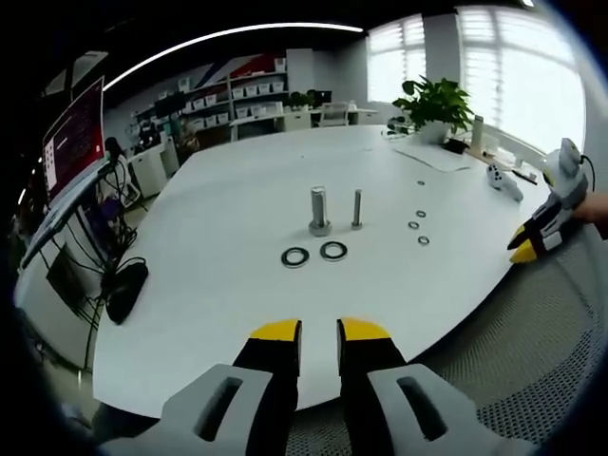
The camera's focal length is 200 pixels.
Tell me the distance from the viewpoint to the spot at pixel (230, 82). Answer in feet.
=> 12
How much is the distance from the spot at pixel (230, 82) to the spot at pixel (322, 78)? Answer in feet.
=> 8
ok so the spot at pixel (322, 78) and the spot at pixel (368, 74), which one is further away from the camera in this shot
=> spot at pixel (322, 78)
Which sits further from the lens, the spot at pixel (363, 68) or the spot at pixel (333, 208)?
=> spot at pixel (363, 68)
